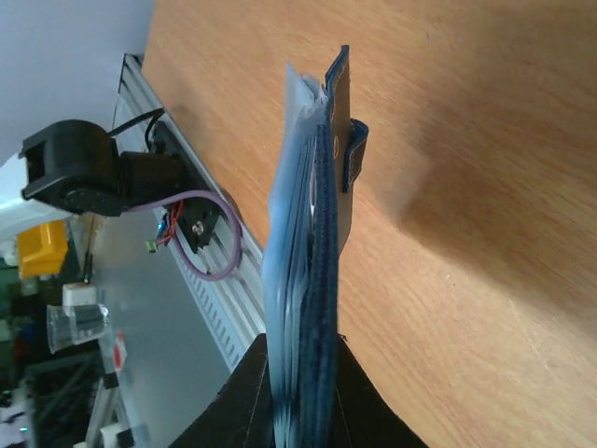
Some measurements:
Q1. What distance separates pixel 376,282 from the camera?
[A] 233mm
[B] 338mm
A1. A

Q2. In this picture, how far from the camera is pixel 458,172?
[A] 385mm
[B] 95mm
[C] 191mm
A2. C

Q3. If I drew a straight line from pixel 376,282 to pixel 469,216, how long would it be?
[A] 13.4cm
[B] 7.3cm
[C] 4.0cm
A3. B

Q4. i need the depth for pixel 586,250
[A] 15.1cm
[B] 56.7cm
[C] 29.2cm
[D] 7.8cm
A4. A

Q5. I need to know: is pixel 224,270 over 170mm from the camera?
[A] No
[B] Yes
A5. B

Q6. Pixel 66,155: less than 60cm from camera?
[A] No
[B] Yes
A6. B

